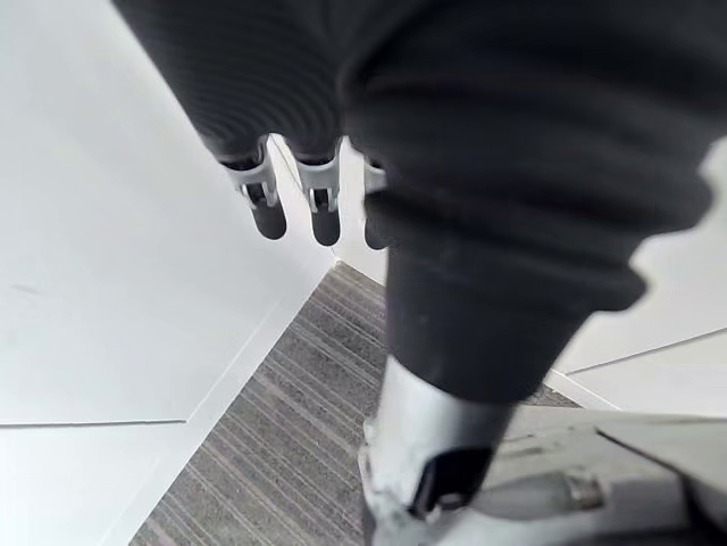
From where the picture was taken, the spot at column 211, row 247 is about 410 mm away.
The distance from the camera to the spot at column 105, row 416 is 419 mm.
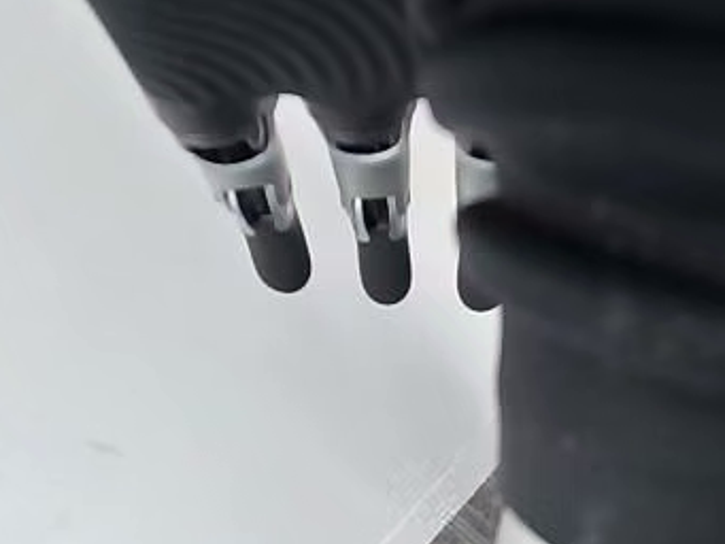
From where the picture was taken, the spot at column 536, row 457 is about 61 mm away.
The distance from the camera to the spot at column 281, row 188 is 159 mm.
